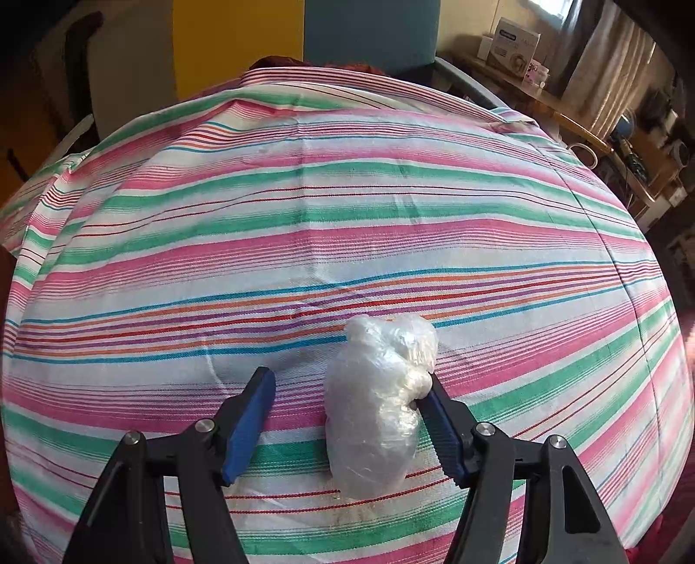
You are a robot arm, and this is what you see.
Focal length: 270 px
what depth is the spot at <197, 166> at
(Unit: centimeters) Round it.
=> Around 18 cm.
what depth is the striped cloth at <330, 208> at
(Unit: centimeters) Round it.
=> Around 16 cm.
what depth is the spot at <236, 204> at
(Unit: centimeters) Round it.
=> Around 16 cm.
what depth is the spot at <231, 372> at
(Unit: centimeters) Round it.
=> Around 12 cm.
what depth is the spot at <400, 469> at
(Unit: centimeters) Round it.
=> Around 8 cm.
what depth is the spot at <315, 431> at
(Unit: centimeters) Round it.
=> Around 11 cm.
